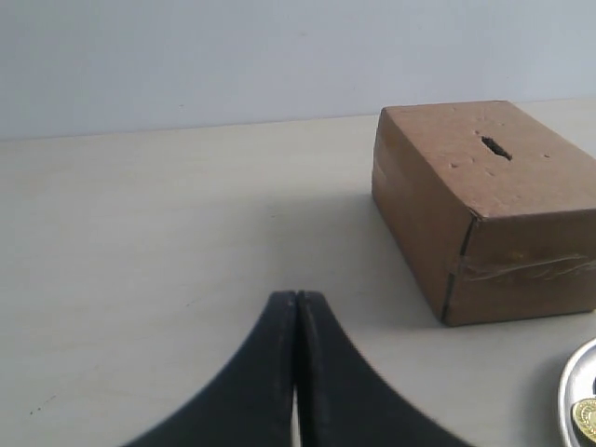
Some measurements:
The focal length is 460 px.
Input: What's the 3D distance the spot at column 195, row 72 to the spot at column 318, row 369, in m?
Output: Approximately 0.601 m.
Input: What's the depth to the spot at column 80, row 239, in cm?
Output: Approximately 44.5 cm.
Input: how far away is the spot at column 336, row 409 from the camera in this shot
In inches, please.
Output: Approximately 2.7 in.
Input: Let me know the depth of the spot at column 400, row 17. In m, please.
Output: Approximately 0.633 m.
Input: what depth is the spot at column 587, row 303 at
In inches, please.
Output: Approximately 13.7 in.
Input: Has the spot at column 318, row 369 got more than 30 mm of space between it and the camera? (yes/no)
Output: Yes.
